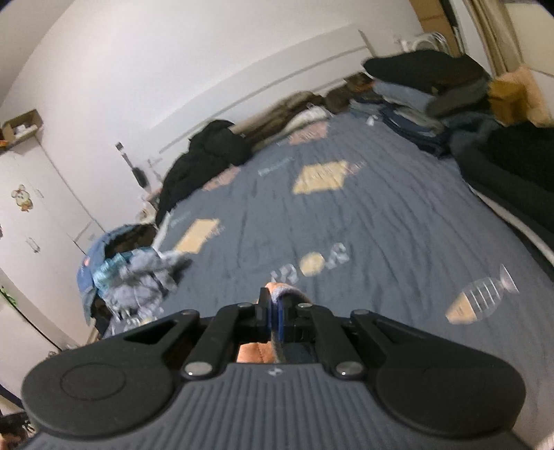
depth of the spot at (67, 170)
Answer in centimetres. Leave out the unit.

181.6

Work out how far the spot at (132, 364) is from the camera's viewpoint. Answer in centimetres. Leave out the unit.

5.1

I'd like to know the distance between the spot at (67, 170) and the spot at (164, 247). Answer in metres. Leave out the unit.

1.812

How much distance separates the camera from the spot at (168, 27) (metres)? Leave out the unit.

1.252

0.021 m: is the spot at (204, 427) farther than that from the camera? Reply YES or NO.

YES.

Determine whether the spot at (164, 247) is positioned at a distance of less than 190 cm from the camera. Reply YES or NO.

YES.

